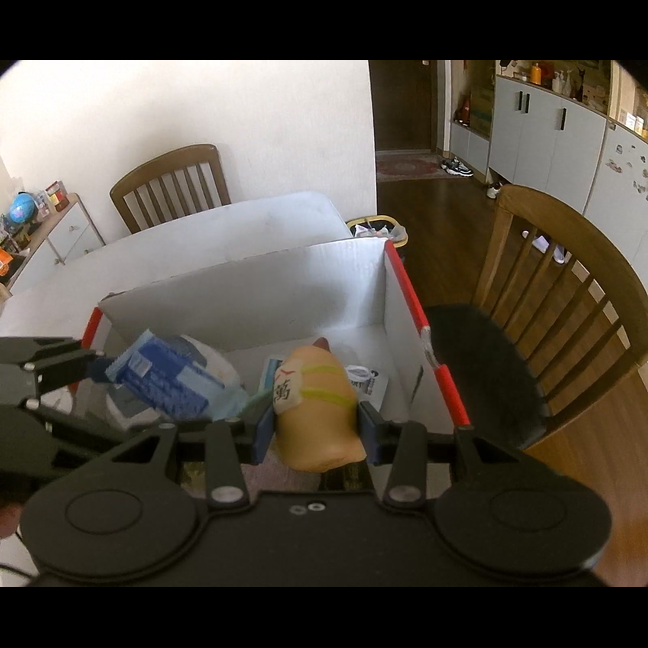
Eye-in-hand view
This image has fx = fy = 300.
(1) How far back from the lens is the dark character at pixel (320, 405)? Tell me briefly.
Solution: 129mm or so.
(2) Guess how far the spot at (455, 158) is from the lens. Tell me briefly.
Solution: The camera is 2209mm from the spot at (455, 158).
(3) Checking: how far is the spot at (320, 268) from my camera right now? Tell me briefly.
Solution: The spot at (320, 268) sits about 248mm away.
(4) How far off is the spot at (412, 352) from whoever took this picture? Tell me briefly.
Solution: Maybe 207mm.
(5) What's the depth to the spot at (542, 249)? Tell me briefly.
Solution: Approximately 1411mm.
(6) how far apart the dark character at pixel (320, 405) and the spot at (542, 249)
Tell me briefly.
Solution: The distance is about 1960mm.
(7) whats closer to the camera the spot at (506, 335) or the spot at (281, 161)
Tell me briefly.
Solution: Closer: the spot at (506, 335)
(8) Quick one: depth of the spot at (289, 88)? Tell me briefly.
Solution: Estimated at 813mm.
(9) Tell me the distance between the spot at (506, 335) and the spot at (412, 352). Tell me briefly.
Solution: My estimate is 589mm.
